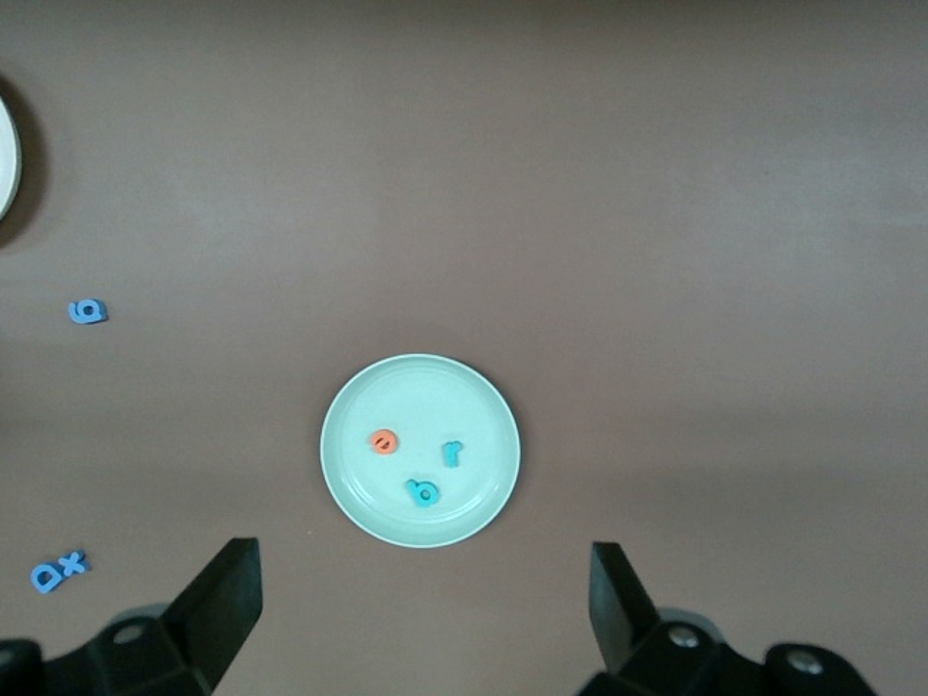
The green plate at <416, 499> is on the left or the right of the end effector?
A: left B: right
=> A: left
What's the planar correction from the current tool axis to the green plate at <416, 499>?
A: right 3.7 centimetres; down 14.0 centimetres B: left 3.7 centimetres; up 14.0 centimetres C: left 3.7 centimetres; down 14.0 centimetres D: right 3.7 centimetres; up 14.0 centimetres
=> C: left 3.7 centimetres; down 14.0 centimetres
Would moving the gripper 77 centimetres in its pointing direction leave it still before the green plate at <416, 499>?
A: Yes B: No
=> B: No
